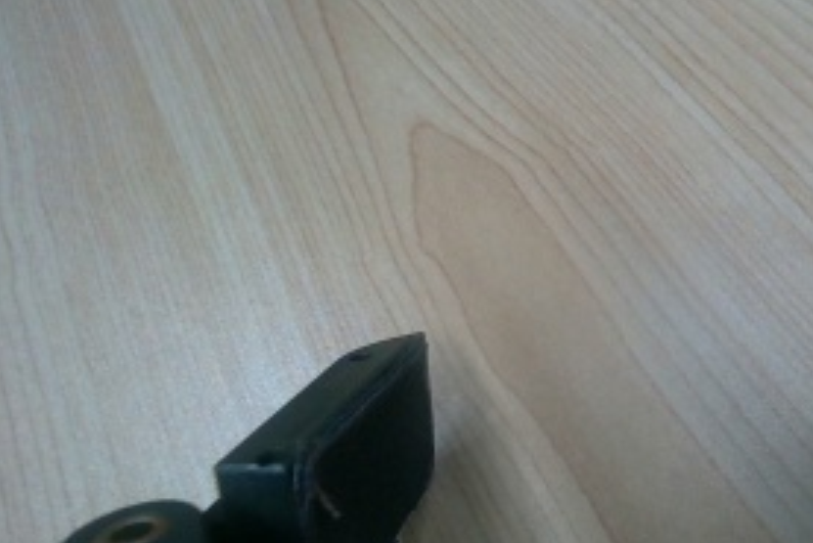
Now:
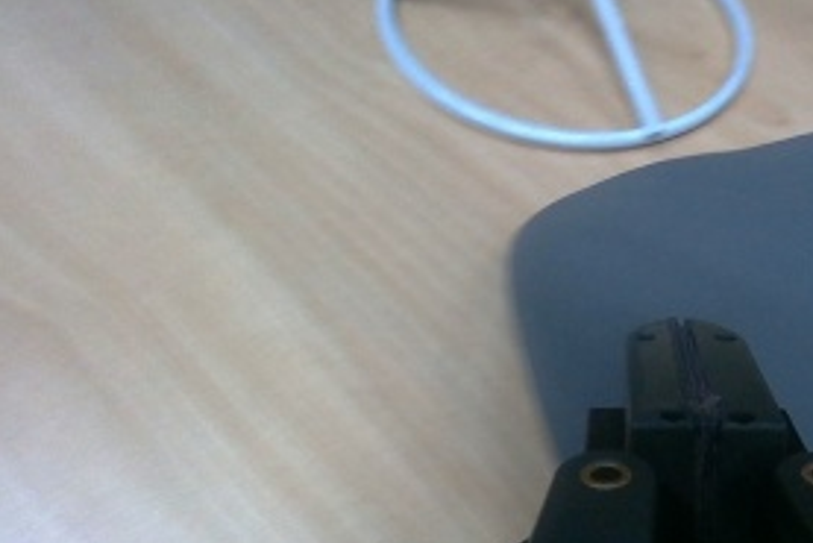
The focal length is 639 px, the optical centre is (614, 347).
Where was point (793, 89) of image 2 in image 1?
out of view
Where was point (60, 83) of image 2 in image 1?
out of view
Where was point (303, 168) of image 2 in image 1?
[769, 29]
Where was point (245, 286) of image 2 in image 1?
[710, 149]
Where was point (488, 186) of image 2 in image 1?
out of view
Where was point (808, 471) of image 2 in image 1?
on the gripper
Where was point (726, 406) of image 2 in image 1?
on the gripper
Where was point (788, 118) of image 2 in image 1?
out of view
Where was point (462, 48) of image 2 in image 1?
out of view
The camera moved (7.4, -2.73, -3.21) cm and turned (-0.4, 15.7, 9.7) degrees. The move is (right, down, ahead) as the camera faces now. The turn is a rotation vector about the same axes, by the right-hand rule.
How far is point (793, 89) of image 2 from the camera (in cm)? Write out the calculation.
Match in image 1: out of view, so can't triangulate
Depth by eye ≈ 23.9 cm
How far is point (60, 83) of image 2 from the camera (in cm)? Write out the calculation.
Match in image 1: out of view, so can't triangulate
Depth by eye ≈ 18.9 cm
